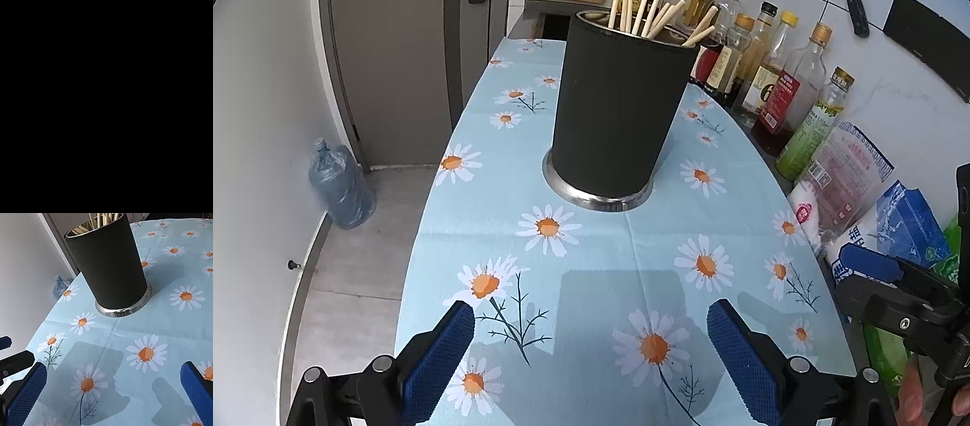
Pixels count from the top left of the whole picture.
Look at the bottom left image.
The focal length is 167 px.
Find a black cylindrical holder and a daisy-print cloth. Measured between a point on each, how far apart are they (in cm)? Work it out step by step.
Black cylindrical holder: at (107, 266), depth ≈ 24.2 cm
Daisy-print cloth: at (168, 327), depth ≈ 25.6 cm
Gap across the image ≈ 13.4 cm
Depth gap = 25.6 − 24.2 = 1.4 cm
Straight-line distance = √(gap across the image² + depth gap²) = √(13.4² + 1.4²) = 13.5 cm
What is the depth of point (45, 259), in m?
1.517
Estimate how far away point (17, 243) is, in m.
1.209
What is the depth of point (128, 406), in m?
0.196
